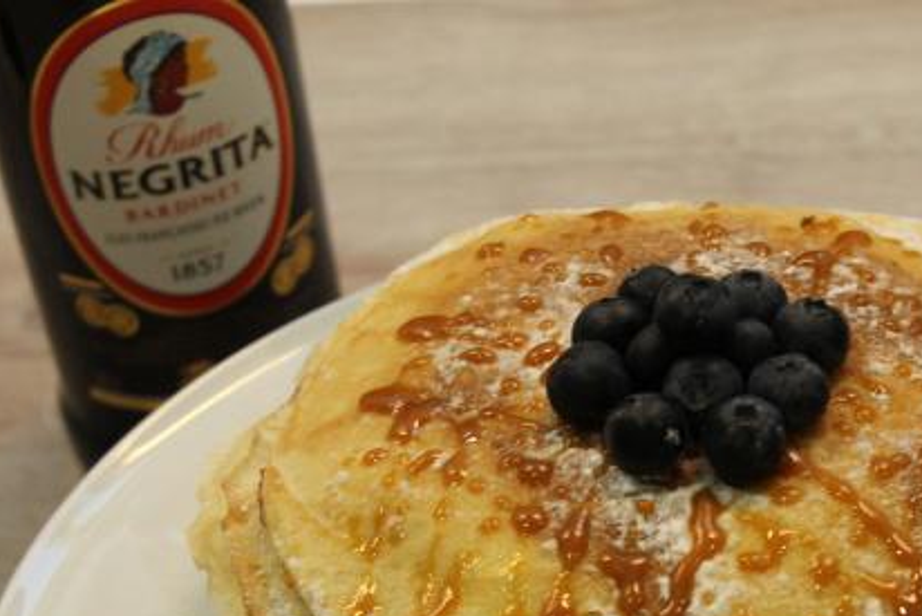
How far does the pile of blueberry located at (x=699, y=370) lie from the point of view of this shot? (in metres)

About 0.465 m.

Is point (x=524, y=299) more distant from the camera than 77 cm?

No.

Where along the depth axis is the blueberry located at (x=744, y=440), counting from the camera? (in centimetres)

About 45.1 cm.

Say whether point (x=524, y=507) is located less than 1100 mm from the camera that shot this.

Yes.

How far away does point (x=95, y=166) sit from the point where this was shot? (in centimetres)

About 57.2 cm.

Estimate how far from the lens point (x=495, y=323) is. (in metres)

About 0.512 m.

